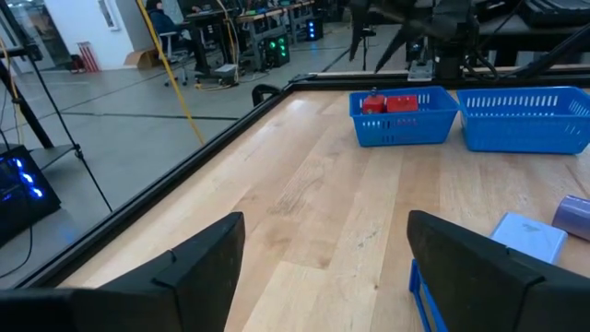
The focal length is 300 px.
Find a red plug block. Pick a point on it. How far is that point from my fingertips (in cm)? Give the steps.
Where the fingertips would meet: at (325, 221), depth ≈ 11.0 cm
Red plug block: at (400, 102), depth ≈ 46.5 cm
Forward = object depth - fingertip depth = 46.5 - 11.0 = 35.5 cm
Right of the fingertips ≈ 15.0 cm
Down from the fingertips ≈ -12.2 cm
Straight-line distance = √(forward² + right² + down²) = √(35.5² + 15.0² + (-12.2)²) = 40.4 cm
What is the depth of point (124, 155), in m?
2.583
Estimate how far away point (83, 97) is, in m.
4.545
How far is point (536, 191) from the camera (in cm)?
32.4
